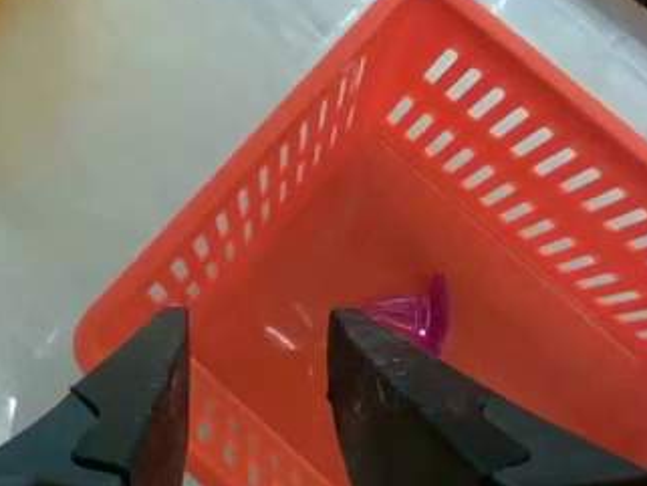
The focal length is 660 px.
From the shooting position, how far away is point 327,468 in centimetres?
18.1

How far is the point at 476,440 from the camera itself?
69mm

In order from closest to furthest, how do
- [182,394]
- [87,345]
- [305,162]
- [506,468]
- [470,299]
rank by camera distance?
1. [506,468]
2. [182,394]
3. [87,345]
4. [305,162]
5. [470,299]

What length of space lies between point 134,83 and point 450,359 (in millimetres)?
121

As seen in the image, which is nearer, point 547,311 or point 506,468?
point 506,468

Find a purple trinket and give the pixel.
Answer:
(402, 317)

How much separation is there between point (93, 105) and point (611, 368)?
0.546ft

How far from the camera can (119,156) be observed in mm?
185

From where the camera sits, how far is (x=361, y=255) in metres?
0.19

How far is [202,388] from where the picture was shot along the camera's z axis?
0.17 metres

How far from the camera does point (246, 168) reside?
133 millimetres

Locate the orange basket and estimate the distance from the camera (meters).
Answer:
[619,279], 0.184 meters

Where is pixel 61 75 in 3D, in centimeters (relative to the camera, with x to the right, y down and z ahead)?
(-7.8, -5.0, 18.5)

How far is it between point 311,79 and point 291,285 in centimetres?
6.7

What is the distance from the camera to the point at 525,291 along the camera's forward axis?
7.82 inches

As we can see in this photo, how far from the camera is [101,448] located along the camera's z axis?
6.1cm

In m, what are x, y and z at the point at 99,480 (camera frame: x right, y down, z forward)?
(-0.019, 0.021, 0.055)

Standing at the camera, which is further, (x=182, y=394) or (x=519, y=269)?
(x=519, y=269)

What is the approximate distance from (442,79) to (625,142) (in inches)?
1.68
